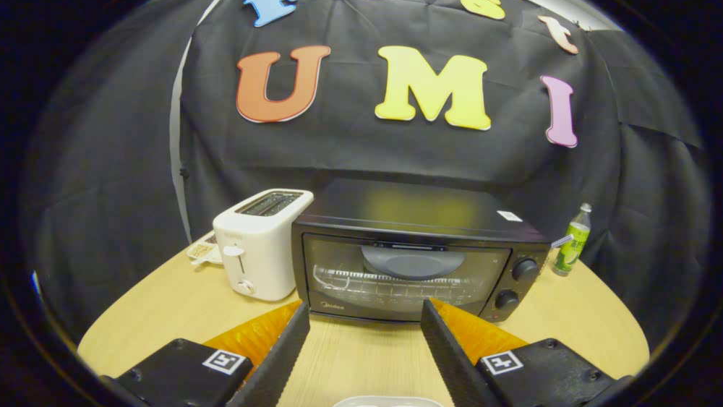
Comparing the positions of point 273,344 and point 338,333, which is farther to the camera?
point 338,333

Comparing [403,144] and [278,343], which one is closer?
[278,343]

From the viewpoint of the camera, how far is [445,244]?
0.24m

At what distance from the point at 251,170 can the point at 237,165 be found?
0.06m

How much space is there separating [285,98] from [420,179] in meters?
0.47

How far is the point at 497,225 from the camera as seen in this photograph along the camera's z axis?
261 millimetres

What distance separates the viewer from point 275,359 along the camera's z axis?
2.92 inches

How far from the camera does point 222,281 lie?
380mm

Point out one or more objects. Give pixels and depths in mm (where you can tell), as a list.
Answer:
- white two-slot toaster [260, 246]: 301 mm
- black toaster oven [410, 258]: 236 mm
- green bottle [575, 246]
- wooden table [175, 311]

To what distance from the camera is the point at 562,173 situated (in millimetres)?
585

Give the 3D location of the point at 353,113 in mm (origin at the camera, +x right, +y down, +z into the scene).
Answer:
(-22, -285, 608)

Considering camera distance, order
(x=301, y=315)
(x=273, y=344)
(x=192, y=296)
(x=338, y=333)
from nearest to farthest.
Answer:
(x=273, y=344) → (x=301, y=315) → (x=338, y=333) → (x=192, y=296)

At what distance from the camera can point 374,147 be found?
0.62 m

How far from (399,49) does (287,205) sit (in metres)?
0.64

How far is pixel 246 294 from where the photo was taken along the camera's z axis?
0.34 m

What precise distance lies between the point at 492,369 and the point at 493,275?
22.9 cm

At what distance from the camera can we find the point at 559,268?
0.40 meters

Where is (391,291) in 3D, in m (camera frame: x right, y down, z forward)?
(0.037, 0.125, 0.272)
